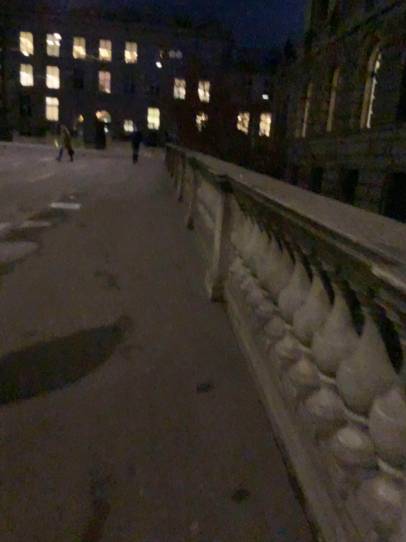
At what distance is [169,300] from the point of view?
12.3 feet

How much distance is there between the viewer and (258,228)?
2977 mm

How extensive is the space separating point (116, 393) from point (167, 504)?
31.8 inches

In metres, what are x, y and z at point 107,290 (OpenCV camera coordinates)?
(-0.82, 0.22, 3.92)

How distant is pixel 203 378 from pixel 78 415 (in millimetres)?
720

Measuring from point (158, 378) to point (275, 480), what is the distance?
3.11 ft

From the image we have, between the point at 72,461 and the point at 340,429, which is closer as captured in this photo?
the point at 340,429

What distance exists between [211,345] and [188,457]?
112cm

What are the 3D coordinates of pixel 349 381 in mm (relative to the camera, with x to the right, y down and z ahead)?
(491, 388, 1518)

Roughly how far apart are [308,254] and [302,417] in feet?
2.18

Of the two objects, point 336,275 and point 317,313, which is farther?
point 317,313

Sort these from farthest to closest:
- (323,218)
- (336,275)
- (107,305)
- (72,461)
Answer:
(107,305) > (72,461) > (336,275) > (323,218)

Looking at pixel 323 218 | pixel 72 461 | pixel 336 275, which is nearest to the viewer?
pixel 323 218

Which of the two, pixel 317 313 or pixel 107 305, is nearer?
pixel 317 313

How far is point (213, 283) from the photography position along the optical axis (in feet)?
12.6

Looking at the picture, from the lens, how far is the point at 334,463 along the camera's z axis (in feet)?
5.13

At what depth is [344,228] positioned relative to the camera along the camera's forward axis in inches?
52.6

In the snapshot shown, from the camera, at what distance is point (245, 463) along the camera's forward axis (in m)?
1.89

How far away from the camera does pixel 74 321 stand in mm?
3246

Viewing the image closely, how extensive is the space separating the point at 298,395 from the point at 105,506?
34.4 inches

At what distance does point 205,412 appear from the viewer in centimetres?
224

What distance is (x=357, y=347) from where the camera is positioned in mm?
1521

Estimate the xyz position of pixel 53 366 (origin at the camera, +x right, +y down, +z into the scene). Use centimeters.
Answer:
(-86, 58, 261)
